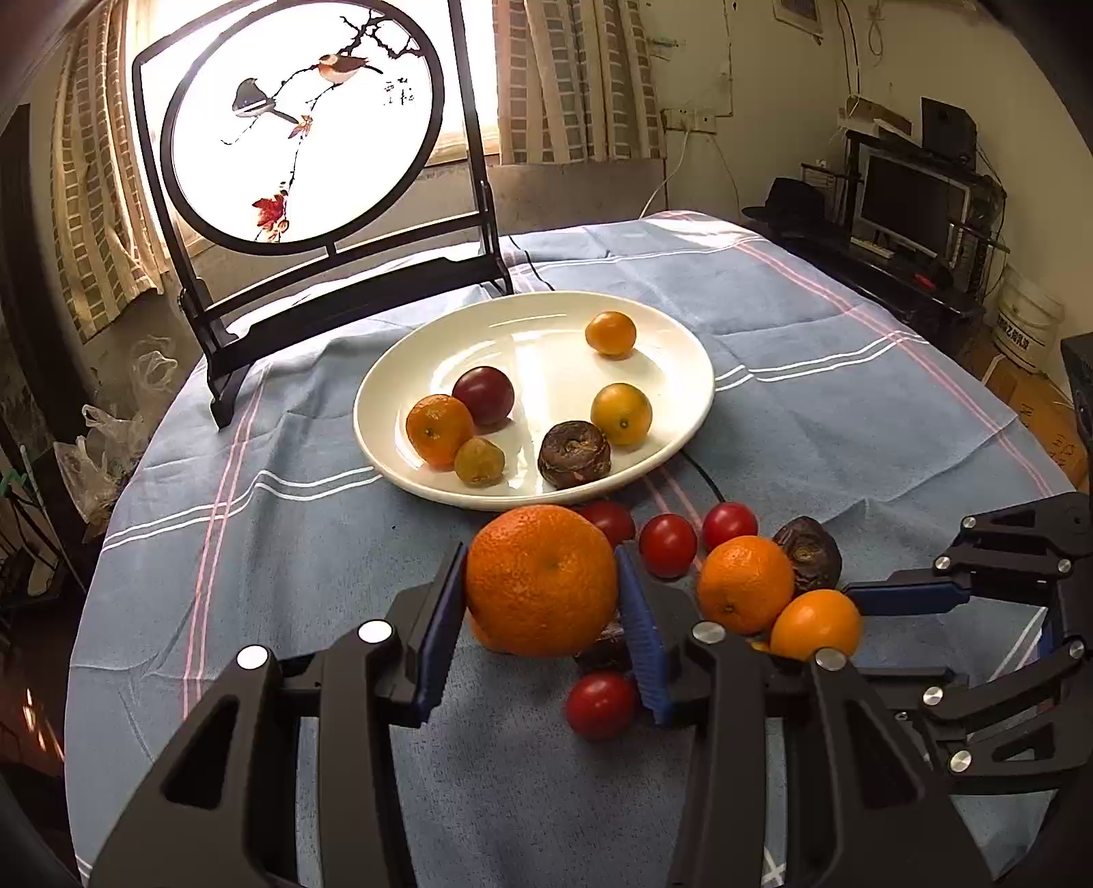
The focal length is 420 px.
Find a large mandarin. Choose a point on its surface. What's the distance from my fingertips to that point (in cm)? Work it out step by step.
Where the fingertips would meet: at (539, 559), depth: about 13.1 cm
Large mandarin: at (540, 581), depth: about 9.9 cm
Forward = object depth - fingertip depth = 9.9 - 13.1 = -3.2 cm
Right of the fingertips: about 0.0 cm
Down from the fingertips: about -0.3 cm
Straight-line distance = sqrt(forward^2 + right^2 + down^2) = sqrt((-3.2)^2 + 0.0^2 + (-0.3)^2) = 3.2 cm
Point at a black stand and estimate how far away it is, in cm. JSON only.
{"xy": [300, 130], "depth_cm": 26.7}
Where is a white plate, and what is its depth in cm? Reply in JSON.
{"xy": [673, 341], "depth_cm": 31.0}
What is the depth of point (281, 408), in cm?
33.7
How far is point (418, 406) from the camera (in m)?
0.245
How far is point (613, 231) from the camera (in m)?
0.623
